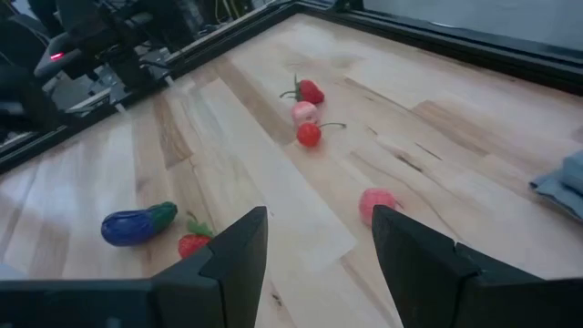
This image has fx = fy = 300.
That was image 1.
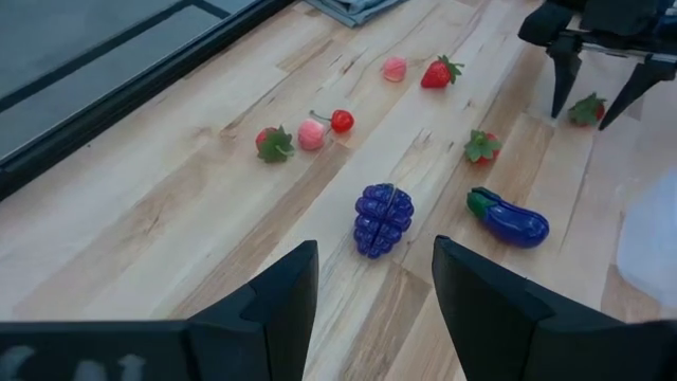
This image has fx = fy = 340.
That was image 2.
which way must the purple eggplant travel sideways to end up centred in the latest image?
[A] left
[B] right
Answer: [A] left
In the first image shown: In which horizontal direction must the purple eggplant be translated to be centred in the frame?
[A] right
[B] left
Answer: [A] right
